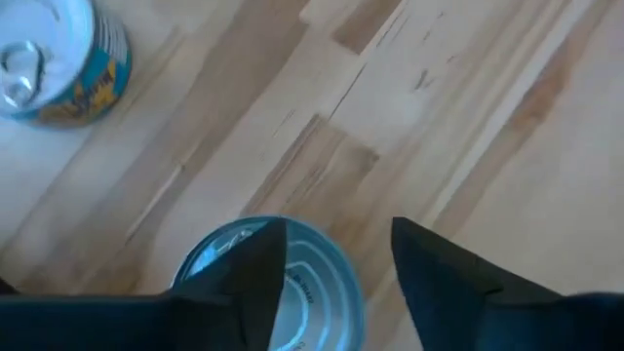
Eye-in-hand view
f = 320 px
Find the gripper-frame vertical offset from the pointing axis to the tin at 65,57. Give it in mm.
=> In the gripper's own frame, the vertical correction needed to align with the tin at 65,57 is 59 mm up.
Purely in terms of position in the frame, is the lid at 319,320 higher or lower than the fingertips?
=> In the frame, the lid at 319,320 appears lower than the fingertips.
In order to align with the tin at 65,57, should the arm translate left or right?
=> For the tin at 65,57, it's left.
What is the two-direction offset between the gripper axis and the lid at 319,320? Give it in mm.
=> The gripper should go 8 mm left and 48 mm down.
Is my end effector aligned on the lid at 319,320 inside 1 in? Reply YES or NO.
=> NO
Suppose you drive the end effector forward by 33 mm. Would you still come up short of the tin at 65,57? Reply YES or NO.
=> YES
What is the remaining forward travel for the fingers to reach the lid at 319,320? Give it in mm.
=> 10 mm more.
